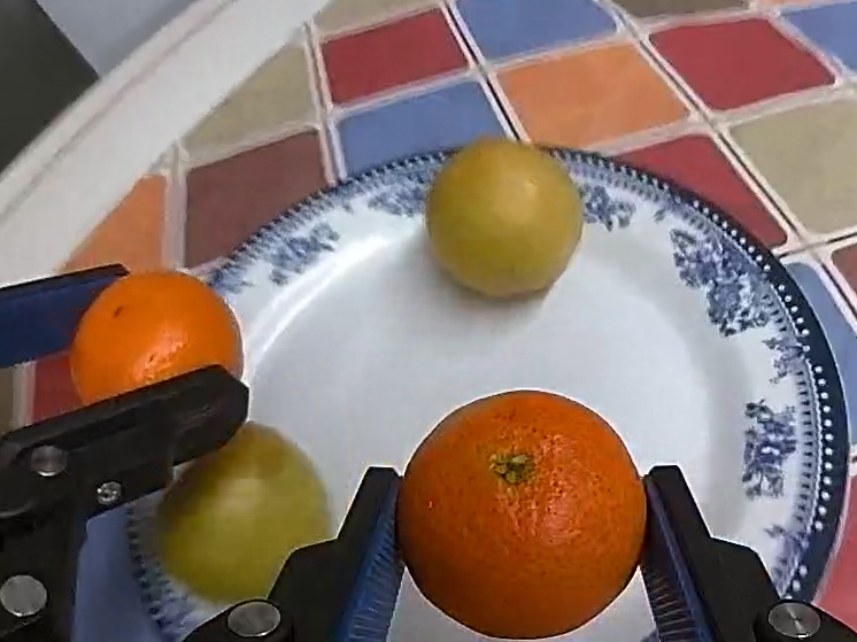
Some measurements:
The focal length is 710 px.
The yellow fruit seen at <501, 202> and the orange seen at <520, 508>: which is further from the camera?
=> yellow fruit
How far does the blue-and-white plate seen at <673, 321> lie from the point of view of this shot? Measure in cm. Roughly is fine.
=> 21
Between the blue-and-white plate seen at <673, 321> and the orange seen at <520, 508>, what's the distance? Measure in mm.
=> 131
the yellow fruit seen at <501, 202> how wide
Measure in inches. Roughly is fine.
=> 2
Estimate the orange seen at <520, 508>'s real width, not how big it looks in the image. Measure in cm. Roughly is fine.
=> 4
